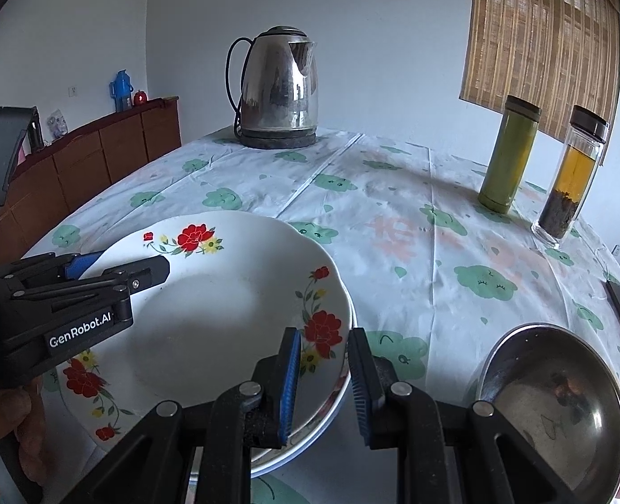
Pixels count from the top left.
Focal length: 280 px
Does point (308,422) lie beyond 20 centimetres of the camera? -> No
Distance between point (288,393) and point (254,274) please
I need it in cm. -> Approximately 12 centimetres
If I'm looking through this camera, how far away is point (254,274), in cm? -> Approximately 19 centimetres
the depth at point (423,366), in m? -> Approximately 0.16 metres
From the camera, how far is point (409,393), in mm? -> Approximately 71 millimetres
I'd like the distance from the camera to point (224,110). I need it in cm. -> Approximately 188 centimetres
